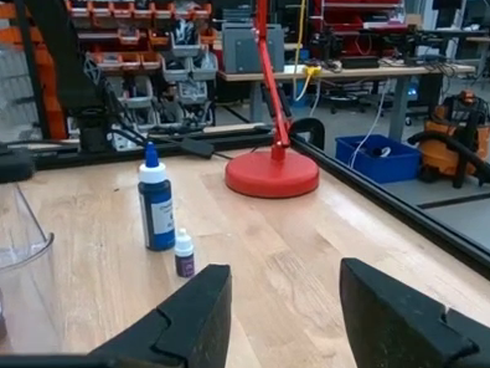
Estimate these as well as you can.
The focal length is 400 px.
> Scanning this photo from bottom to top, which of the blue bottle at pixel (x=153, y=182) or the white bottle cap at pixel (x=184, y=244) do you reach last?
the blue bottle
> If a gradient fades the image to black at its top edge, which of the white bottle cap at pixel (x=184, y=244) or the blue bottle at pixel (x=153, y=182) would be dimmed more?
the blue bottle
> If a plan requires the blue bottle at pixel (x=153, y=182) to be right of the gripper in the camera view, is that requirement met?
no
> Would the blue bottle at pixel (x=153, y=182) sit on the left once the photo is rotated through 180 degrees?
no
